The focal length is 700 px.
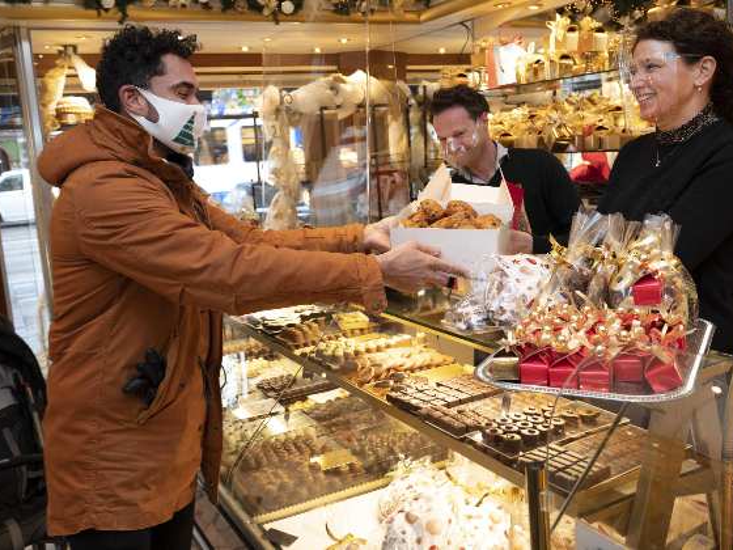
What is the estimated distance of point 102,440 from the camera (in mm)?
1862

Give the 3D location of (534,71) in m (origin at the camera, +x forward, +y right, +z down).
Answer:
(3.95, 0.94, -1.14)

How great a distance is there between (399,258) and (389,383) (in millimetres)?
722

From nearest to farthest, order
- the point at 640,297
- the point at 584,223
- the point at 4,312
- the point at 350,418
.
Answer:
1. the point at 640,297
2. the point at 584,223
3. the point at 350,418
4. the point at 4,312

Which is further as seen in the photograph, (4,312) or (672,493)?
(4,312)

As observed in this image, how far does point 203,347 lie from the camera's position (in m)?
2.10

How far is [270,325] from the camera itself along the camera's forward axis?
300cm

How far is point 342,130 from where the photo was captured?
156 inches

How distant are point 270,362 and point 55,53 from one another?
3.08 metres

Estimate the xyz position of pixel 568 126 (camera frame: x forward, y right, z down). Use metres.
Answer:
(3.88, 1.10, -0.81)

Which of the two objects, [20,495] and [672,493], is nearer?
[672,493]

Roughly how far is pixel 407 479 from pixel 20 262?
13.8 ft

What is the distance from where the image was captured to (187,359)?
198 centimetres

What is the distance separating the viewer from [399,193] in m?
4.05

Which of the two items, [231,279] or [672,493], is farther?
[231,279]

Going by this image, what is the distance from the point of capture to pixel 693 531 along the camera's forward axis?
131 cm

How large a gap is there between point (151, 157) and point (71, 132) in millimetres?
233

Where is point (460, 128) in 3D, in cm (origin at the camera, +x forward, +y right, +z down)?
(307, 41, -64)

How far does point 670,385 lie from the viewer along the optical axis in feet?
3.70

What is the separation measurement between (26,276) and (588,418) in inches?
185

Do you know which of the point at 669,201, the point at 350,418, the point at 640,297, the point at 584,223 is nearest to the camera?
the point at 640,297

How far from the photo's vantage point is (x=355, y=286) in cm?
164

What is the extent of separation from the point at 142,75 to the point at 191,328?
0.72m
